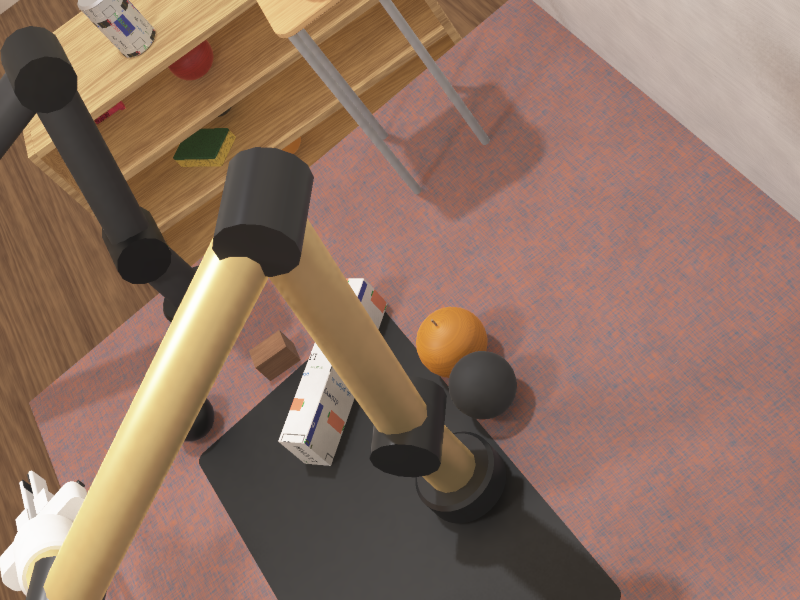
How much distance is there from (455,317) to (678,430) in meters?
0.252

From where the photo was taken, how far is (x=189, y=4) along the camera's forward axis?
220.5 cm

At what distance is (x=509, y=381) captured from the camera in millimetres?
1307

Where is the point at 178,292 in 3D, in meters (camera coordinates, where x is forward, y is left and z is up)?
(1.583, 0.258, 0.009)

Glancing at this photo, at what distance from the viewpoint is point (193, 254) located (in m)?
2.498

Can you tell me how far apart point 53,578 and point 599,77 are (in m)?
0.813

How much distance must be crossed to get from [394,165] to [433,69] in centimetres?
12.5

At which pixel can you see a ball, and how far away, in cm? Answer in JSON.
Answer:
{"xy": [482, 385], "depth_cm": 129.6}

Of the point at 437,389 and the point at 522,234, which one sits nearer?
the point at 437,389

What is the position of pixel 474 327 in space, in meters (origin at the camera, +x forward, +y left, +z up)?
(1.354, -0.074, -0.027)

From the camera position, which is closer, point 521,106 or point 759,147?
point 759,147

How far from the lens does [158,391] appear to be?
102.0cm

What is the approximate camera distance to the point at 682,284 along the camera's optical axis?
1.319 meters

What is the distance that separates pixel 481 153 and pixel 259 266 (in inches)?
24.68

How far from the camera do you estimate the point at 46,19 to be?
383.2 centimetres

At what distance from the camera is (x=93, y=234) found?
3168mm

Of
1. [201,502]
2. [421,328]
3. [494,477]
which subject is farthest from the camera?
[201,502]

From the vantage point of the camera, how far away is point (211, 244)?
0.985 metres
